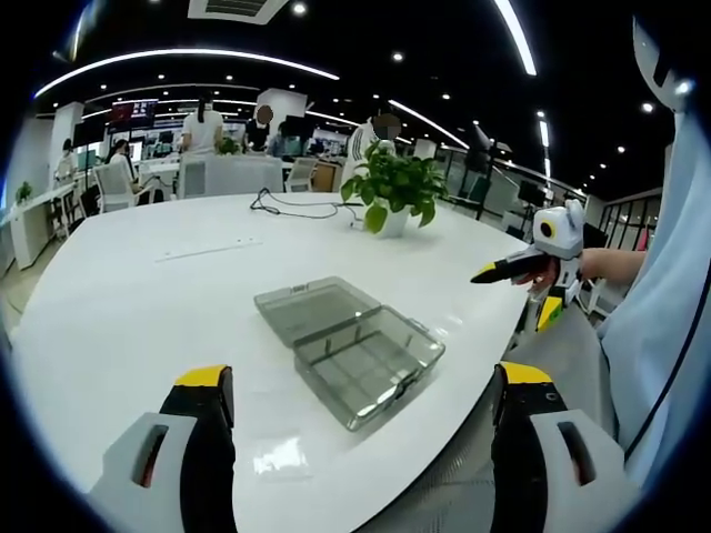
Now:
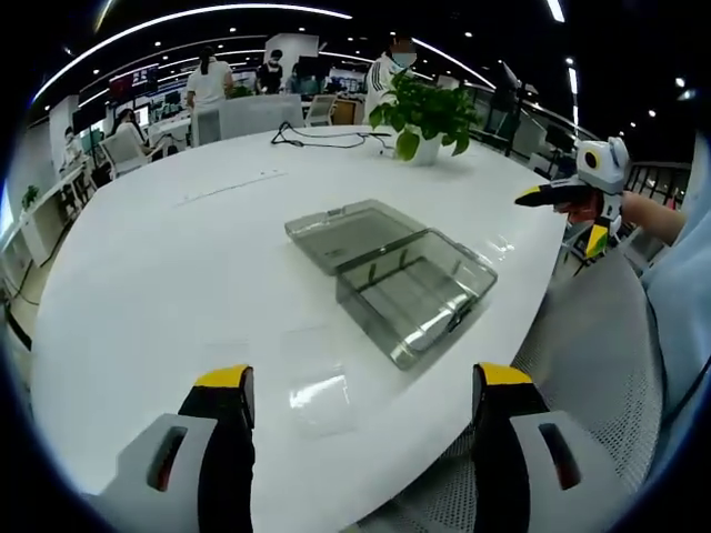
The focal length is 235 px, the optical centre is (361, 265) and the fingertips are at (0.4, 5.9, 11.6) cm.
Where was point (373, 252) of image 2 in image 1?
[329, 329]
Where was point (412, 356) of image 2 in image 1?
[355, 421]
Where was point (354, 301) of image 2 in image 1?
[308, 373]
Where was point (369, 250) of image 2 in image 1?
[325, 326]
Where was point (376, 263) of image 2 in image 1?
[330, 339]
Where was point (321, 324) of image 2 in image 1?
[279, 390]
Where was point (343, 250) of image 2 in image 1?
[303, 325]
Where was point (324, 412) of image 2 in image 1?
[282, 465]
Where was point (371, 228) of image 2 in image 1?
[331, 303]
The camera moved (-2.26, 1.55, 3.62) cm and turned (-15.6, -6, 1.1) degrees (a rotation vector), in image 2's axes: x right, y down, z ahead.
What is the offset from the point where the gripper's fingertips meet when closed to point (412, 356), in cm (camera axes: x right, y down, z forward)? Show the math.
Match in image 1: (355, 421)
Lens distortion: too large to triangulate
Depth ~ 17.0 cm
Right of the camera ~ 4.0 cm
Down from the camera ~ 7.1 cm
Offset = (right, down, depth) - fingertips = (4.0, 7.1, 17.0) - (0.4, 5.9, 11.6) = (3.6, 1.2, 5.4) cm
Would the fingertips close on that exact spot? no
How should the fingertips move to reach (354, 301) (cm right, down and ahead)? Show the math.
Match in image 1: (308, 373)
Lens distortion: too large to triangulate
Depth ~ 21.1 cm
Right of the camera = (x - centre x) * depth / focal length = (354 - 361) * 21.1 / 235 = -0.6 cm
Down from the camera = (y - centre y) * depth / focal length = (301 - 265) * 21.1 / 235 = 3.2 cm
Offset = (right, down, depth) - fingertips = (-0.6, 3.2, 21.1) - (0.4, 5.9, 11.6) = (-1.0, -2.7, 9.5) cm
Would the fingertips close on that exact spot? no
